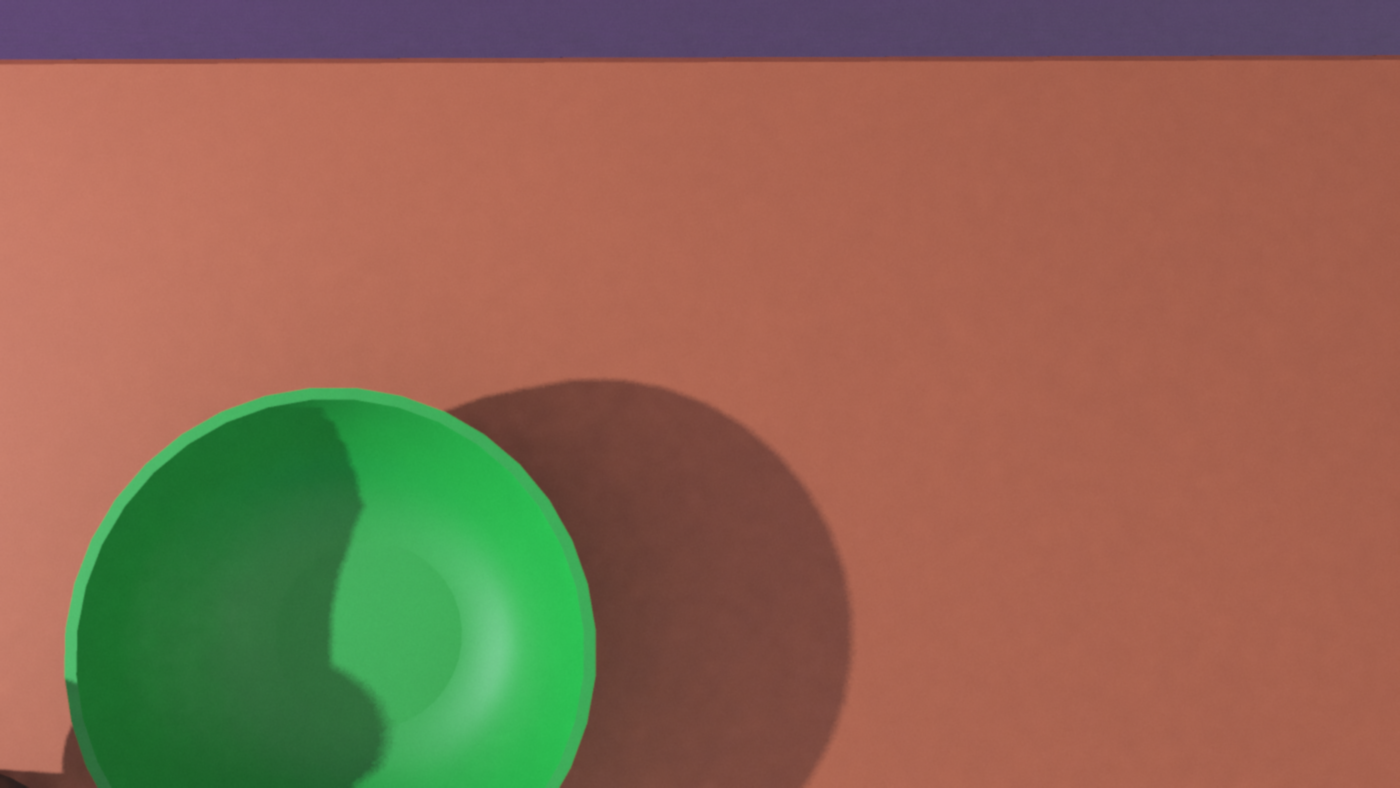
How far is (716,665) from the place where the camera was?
0.45m

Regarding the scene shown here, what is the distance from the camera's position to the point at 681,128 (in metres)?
0.45

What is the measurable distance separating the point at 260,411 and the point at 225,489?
0.04 m

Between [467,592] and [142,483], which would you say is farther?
[467,592]

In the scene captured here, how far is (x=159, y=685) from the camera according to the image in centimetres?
42.4

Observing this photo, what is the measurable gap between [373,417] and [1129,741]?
227 mm

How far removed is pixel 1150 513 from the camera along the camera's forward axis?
0.45m

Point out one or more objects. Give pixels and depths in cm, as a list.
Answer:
- bowl (330,608): 44.3 cm

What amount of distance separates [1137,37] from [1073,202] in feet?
2.00

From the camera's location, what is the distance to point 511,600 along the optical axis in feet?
1.44

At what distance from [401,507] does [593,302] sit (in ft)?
0.26

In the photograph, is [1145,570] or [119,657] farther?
[1145,570]

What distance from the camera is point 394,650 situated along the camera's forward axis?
17.40 inches

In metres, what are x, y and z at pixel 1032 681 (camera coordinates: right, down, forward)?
(0.093, 0.081, 0.445)

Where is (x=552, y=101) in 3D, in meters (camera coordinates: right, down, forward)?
(-0.042, -0.084, 0.454)

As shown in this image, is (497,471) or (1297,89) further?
(1297,89)

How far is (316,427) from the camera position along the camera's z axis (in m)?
0.42

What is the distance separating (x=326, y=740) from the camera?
0.44m
